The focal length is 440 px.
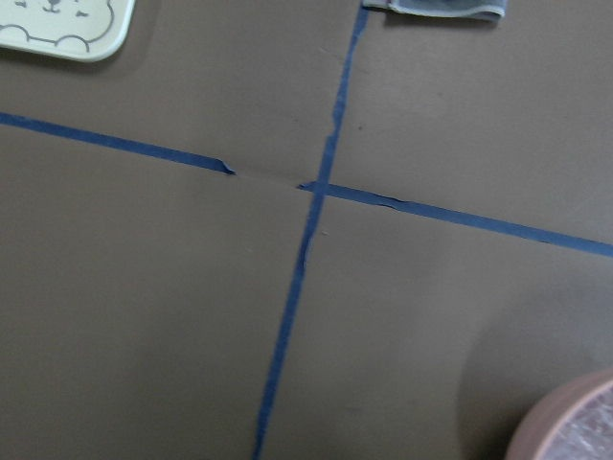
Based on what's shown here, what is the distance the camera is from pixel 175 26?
1.258ft

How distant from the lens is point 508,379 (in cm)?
35.4

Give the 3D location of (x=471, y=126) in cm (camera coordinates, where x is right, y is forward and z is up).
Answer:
(13.8, 37.3, 8.6)

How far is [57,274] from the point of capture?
0.365 m

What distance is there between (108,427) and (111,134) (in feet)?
0.787

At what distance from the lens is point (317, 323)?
36.0cm

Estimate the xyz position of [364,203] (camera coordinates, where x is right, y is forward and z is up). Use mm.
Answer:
(47, 369, 21)

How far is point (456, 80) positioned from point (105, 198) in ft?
1.023

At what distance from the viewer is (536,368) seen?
354mm

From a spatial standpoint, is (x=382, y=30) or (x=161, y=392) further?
(x=382, y=30)

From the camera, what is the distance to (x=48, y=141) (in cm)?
37.5

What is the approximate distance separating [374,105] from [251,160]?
0.114 metres

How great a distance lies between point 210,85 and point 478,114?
22.9 centimetres

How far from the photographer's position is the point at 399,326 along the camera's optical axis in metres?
0.360

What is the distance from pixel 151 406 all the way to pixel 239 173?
201 mm

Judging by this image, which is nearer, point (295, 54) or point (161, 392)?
point (161, 392)

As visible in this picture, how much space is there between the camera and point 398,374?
356mm

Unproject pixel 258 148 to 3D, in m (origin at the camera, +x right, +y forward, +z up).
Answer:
(-0.042, 0.373, 0.068)

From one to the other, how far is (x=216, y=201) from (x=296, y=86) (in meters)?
0.119

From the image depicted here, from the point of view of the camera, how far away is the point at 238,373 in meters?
0.356
